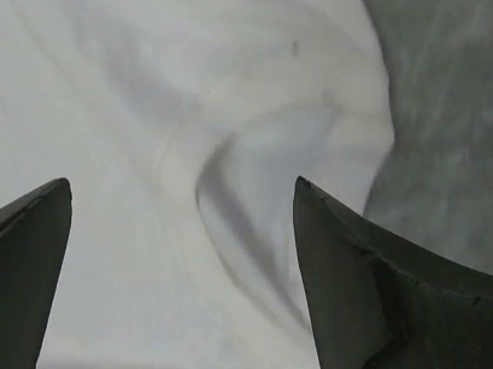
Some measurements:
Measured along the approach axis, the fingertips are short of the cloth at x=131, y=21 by 12.8 cm.
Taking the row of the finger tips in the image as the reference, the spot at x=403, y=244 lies below it.
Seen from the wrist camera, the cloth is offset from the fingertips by 3.0 cm left.
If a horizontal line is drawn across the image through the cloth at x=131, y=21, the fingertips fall below it.
